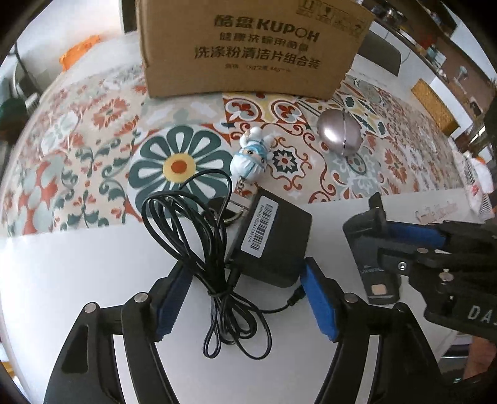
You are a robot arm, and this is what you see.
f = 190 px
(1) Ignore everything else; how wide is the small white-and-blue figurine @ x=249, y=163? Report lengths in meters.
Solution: I'd estimate 0.022 meters.
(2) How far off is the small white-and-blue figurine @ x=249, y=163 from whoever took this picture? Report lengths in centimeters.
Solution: The depth is 12.8 centimeters.
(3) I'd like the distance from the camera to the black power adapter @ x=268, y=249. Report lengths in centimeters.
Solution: 10.2 centimeters or so.
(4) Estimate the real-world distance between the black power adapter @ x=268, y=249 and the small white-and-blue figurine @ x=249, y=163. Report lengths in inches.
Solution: Just about 2.4 inches.
